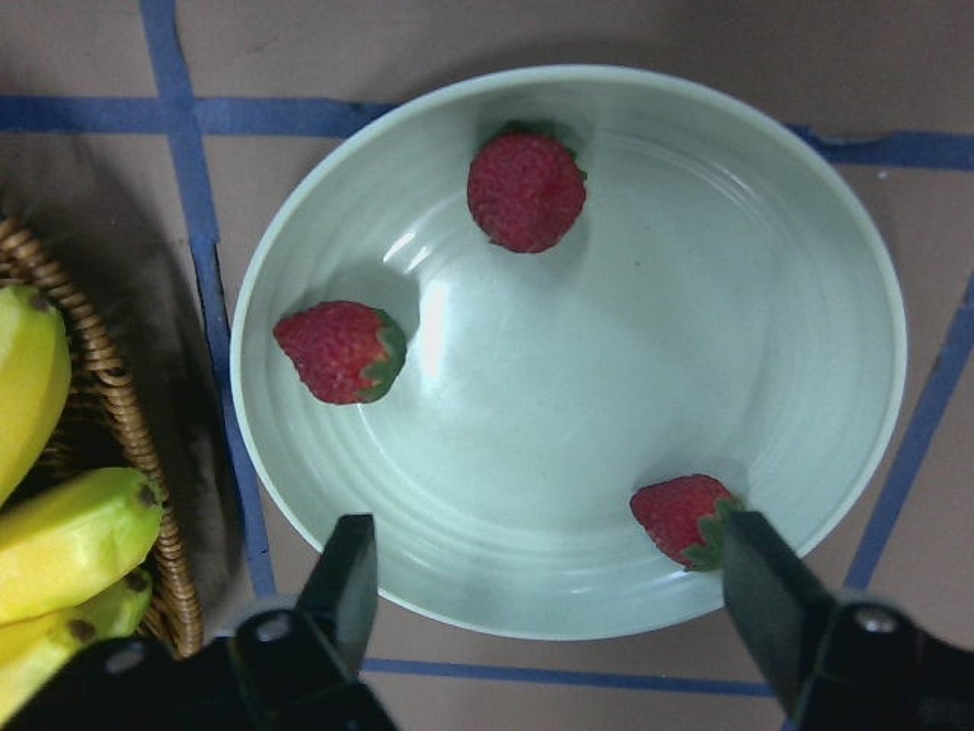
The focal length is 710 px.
<question>Left of the end effector or right of it, where's the plate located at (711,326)?</question>
<answer>right</answer>
<question>Along the line the hand is pointing, how far ahead of the fingertips does the plate lie, in cm? Round it.</question>
<answer>7</answer>
